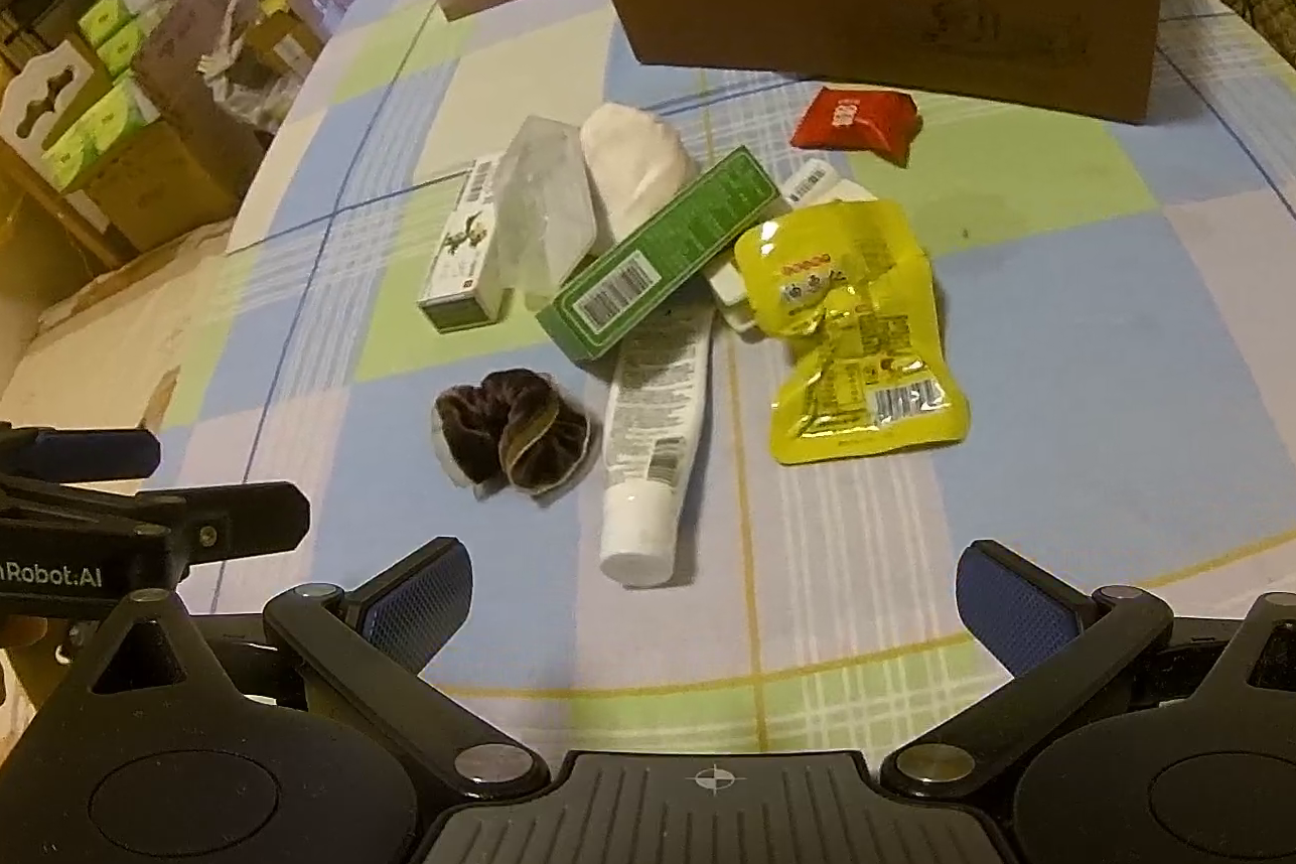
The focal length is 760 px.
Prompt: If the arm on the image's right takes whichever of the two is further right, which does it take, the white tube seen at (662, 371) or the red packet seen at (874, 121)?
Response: the red packet

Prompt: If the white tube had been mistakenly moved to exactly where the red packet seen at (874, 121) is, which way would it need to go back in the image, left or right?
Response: left

